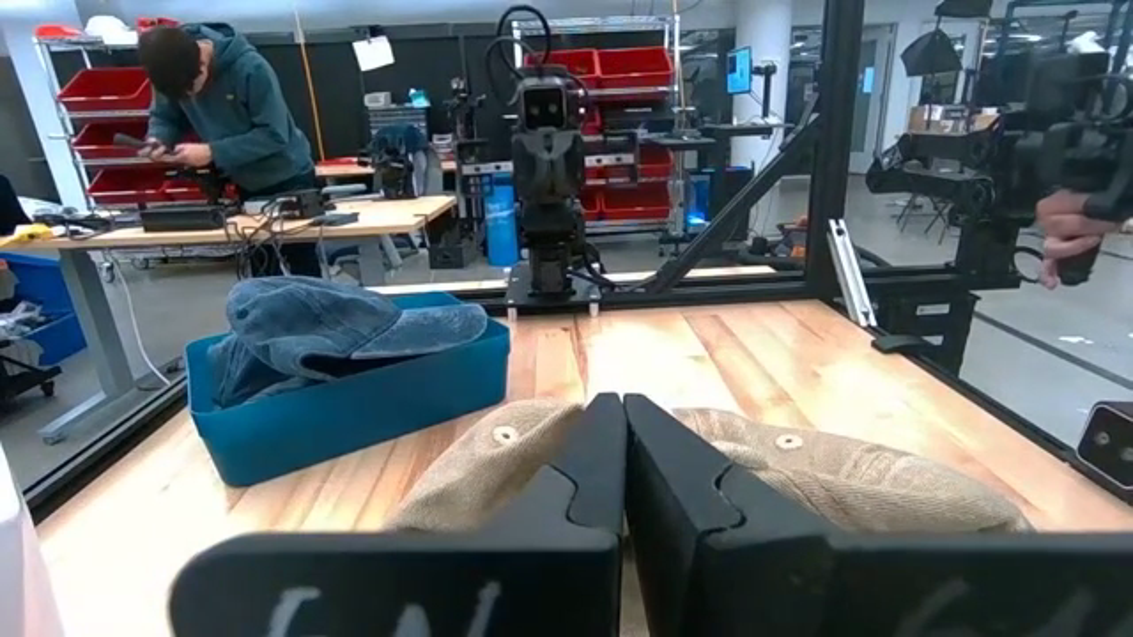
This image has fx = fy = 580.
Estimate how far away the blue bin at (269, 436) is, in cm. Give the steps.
Actual size ≈ 24.5 cm
Edges: (192, 412), (504, 396)
Apparent size = sqrt((504 - 192)^2 + (412 - 396)^2) = 312 px
Distance from the camera = focal length * actual size / apparent size = 580 * 24.5 / 312 = 45.5 cm
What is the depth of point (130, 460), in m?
0.467
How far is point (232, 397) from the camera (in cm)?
45.5
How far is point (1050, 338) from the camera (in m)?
2.782
